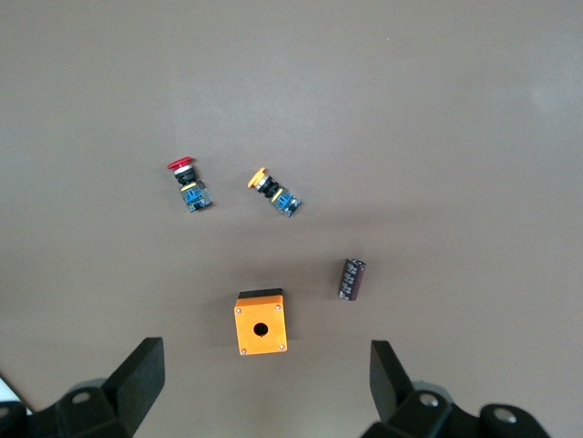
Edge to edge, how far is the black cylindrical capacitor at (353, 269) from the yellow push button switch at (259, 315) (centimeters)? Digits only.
9.0
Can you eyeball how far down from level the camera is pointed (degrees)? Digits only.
81
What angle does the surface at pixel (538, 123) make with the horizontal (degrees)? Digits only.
0
